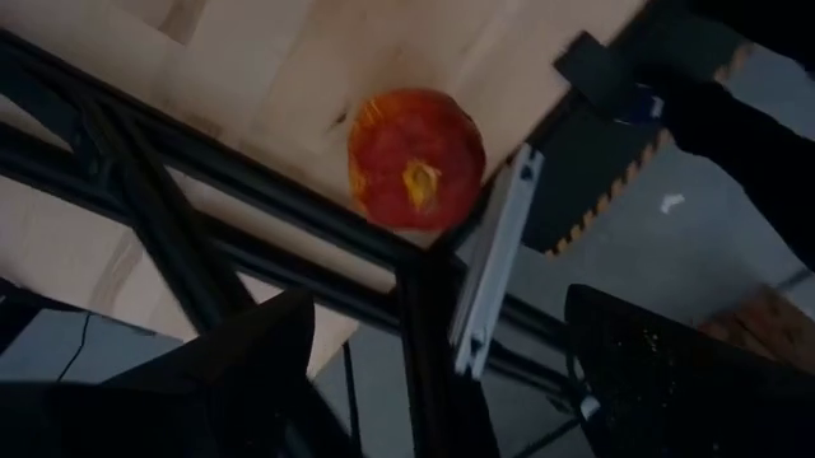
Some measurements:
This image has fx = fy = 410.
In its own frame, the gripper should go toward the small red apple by 0.3 in to the left and 0.9 in up.
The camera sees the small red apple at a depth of 7.7 in.
